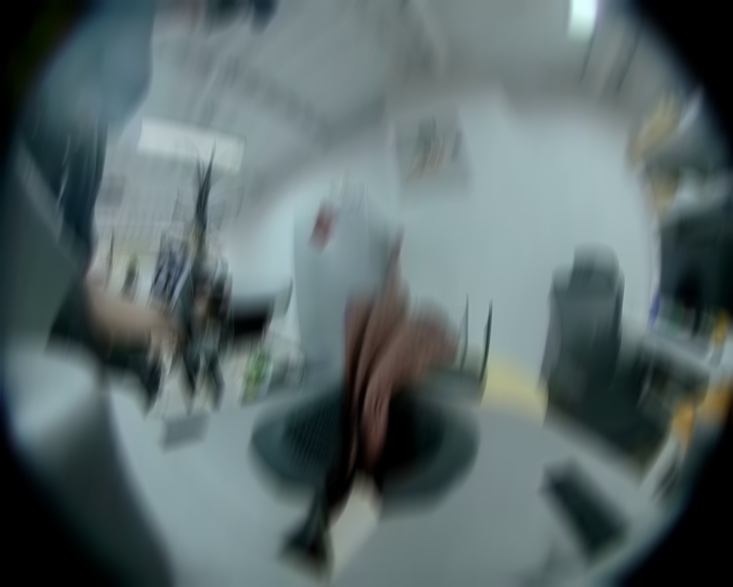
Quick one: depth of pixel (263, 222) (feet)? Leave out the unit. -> 8
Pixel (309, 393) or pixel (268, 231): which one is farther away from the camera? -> pixel (268, 231)
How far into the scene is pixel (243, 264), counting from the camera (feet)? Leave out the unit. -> 9
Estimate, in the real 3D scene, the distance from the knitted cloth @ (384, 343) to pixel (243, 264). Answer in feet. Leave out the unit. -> 12
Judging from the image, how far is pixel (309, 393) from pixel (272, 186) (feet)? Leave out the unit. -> 10
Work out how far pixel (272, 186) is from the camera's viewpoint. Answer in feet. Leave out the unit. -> 7
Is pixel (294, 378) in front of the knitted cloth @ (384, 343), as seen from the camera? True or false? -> False.
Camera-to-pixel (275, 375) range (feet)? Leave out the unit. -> 3
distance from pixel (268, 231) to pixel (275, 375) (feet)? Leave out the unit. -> 7
